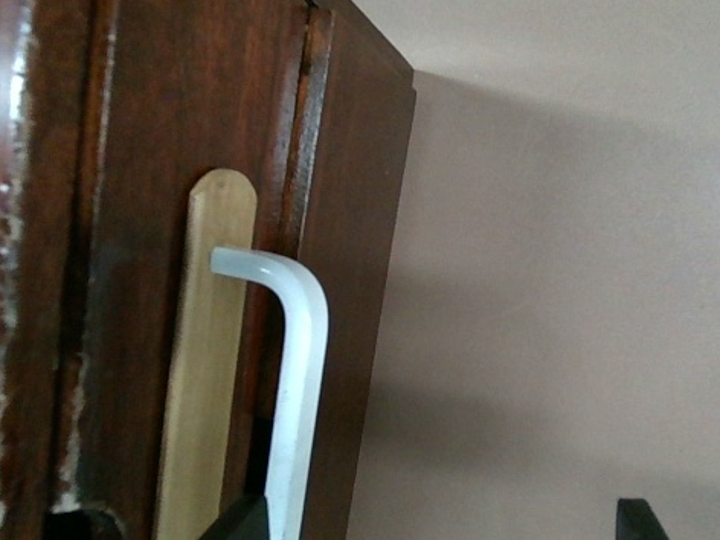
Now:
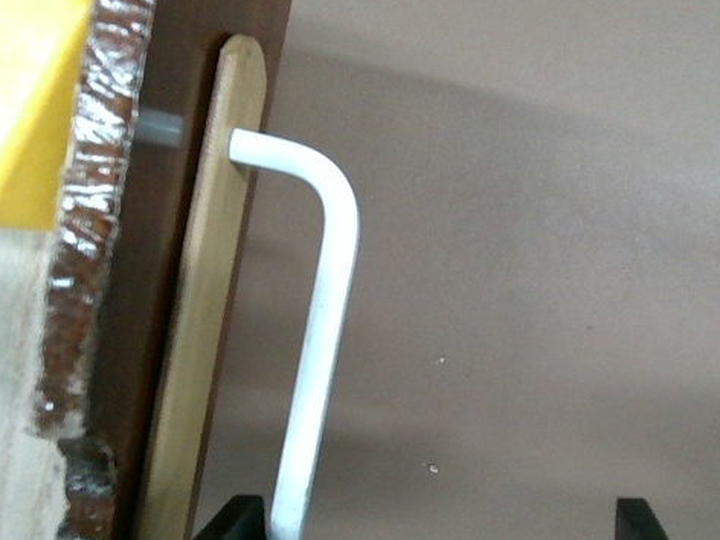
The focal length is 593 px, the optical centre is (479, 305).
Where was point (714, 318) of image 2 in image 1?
out of view
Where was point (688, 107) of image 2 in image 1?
out of view
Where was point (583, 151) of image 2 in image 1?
out of view
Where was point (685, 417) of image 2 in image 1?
out of view
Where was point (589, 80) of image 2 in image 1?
out of view
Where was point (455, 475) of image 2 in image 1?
out of view
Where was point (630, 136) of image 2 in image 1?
out of view
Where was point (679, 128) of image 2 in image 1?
out of view
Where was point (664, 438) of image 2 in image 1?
out of view
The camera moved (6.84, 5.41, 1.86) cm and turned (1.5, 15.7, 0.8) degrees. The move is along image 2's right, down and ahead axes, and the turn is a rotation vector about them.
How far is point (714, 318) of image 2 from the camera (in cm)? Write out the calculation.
In image 1: out of view, so can't triangulate
Depth ≈ 30.5 cm
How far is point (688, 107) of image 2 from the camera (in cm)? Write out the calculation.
In image 1: out of view, so can't triangulate
Depth ≈ 29.8 cm
